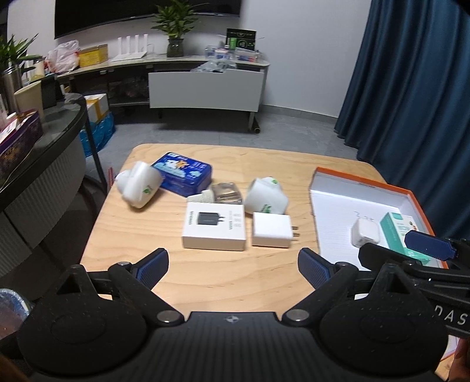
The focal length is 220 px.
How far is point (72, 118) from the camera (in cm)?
39.4
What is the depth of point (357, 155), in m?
1.296
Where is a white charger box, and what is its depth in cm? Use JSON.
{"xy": [213, 226], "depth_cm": 26.2}
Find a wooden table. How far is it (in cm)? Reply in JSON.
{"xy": [223, 282], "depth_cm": 23.7}
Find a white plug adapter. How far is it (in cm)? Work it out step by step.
Location: (272, 229)
Edges: (252, 228), (292, 231)
Size in pixels = √((292 - 252)² + (231 - 228)²) = 40 px
Real size ≈ 5.2 cm
Distance = focal length × real size / size in pixels = 220 × 5.2 / 40 = 28.6 cm
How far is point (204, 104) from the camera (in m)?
1.071
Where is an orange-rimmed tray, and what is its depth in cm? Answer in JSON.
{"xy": [411, 198], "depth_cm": 33.3}
